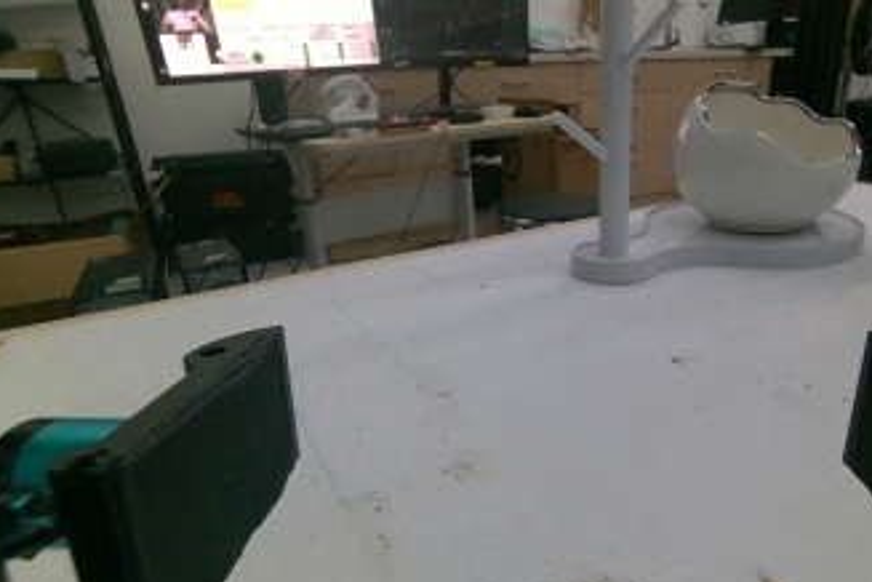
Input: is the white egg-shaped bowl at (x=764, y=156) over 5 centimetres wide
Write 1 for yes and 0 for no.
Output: 1
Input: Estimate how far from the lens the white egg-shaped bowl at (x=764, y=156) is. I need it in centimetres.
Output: 39.3 centimetres
